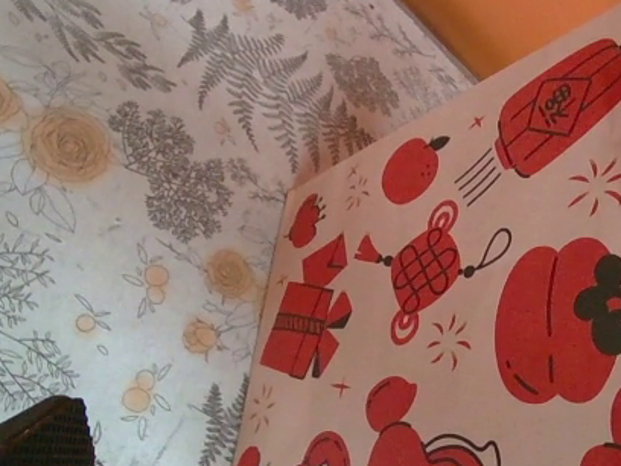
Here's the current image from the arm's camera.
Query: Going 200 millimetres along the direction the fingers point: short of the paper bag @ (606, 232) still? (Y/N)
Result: N
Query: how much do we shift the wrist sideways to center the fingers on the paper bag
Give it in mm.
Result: It comes to 75 millimetres right.
